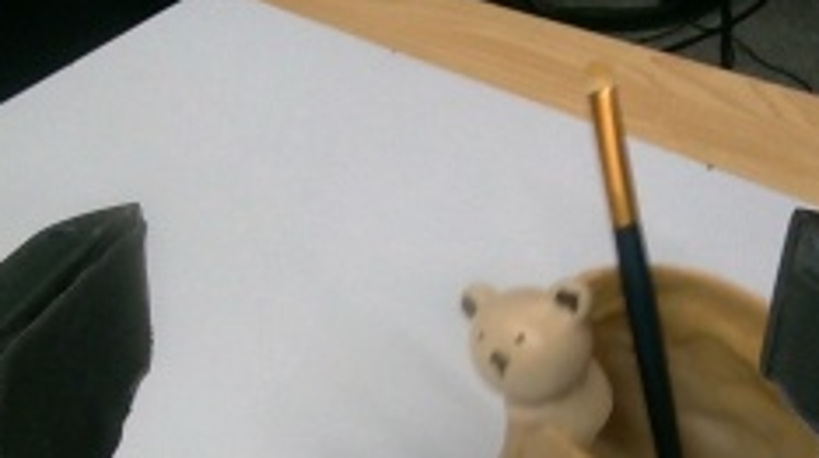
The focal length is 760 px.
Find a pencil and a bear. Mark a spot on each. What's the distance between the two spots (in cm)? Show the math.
Pencil: at (642, 309), depth: about 19.8 cm
Bear: at (537, 365), depth: about 16.4 cm
Offset across the image: about 3.6 cm
Depth offset = 19.8 - 16.4 = 3.4 cm
Distance = sqrt(offset across the image^2 + depth offset^2) = sqrt(3.6^2 + 3.4^2) = 5.0 cm
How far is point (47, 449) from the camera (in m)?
0.069
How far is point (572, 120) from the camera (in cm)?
37.5
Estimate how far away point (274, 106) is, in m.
0.438
